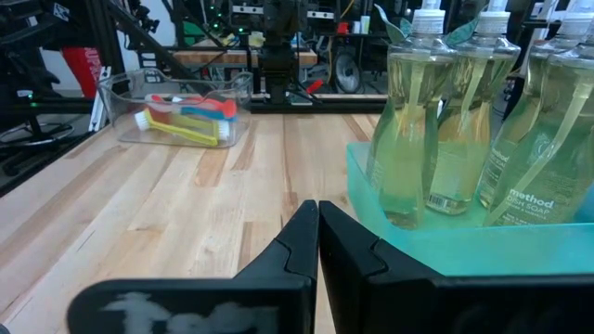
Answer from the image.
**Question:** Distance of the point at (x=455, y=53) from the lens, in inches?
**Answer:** It's roughly 10.7 in from the lens.

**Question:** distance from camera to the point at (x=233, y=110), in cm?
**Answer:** Around 50.8 cm.

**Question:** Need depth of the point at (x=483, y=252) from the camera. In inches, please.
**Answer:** It's about 9.9 in away.

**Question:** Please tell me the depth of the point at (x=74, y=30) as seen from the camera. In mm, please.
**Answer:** Approximately 690 mm.

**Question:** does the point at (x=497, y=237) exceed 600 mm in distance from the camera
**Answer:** No

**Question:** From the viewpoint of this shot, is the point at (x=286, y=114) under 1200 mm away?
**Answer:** Yes

